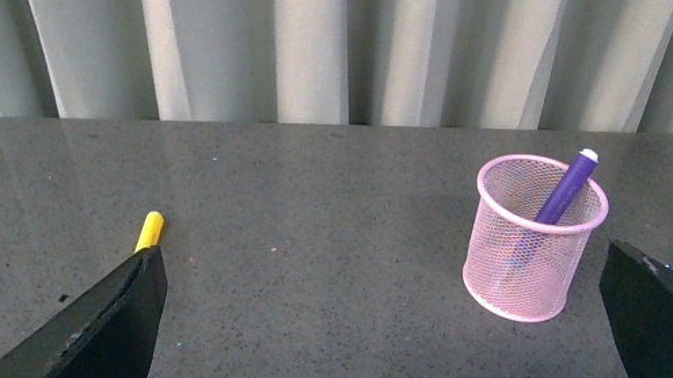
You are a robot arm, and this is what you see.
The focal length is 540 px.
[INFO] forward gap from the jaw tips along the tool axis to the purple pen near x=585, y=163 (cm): 25.3
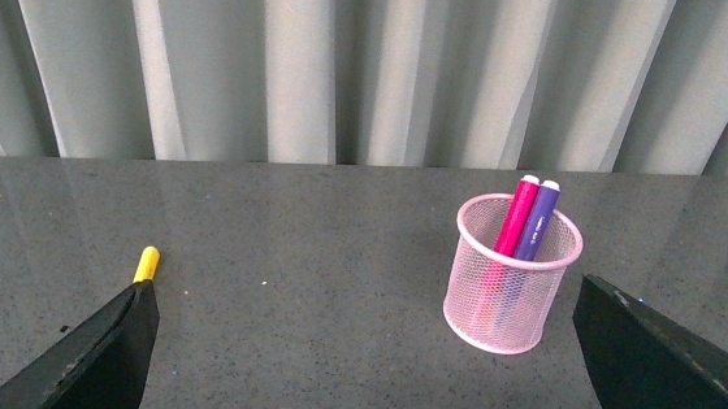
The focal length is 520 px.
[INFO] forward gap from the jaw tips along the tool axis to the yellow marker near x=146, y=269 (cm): 29.1
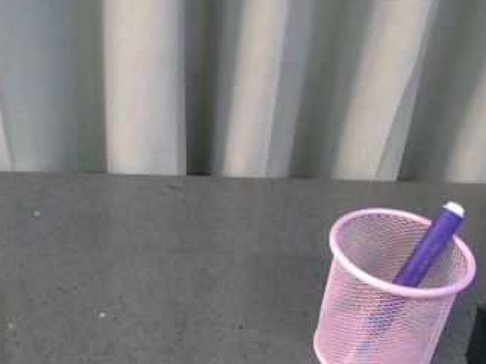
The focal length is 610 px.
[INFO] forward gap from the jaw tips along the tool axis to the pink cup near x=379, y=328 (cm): 21.0
